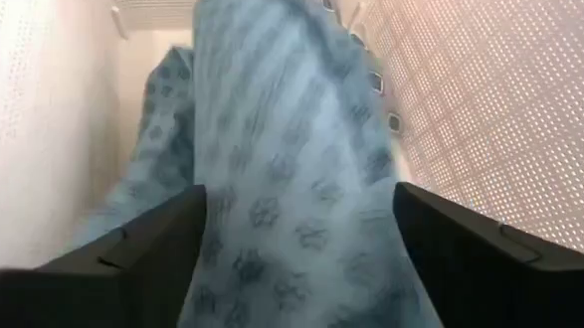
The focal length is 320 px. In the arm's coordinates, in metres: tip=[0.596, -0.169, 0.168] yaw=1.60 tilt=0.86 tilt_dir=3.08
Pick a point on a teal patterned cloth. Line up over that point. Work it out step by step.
Teal patterned cloth: pixel (270, 159)
Spot straight below the gripper: (309, 203)
Offset right in the picture ≈ -0.015 m
Offset up in the picture ≈ 0.011 m
Picture right, in the arm's axes = (cos(yaw), sin(yaw)) = (cos(1.60), sin(1.60)) = (-0.029, 1.000)
Picture up, in the arm's axes = (-sin(yaw), cos(yaw)) = (-1.000, -0.029)
Move = offset right × picture right + offset up × picture up = -0.015 × (-0.029, 1.000) + 0.011 × (-1.000, -0.029) = (-0.011, -0.015) m
Target = tip + move = (0.596, -0.169) + (-0.011, -0.015) = (0.585, -0.184) m
Length of the move = √((-0.011)² + (-0.015)²) = 0.019 m
Lined up before moving (within 0.02 m)? 0.019 < 0.02, so yes
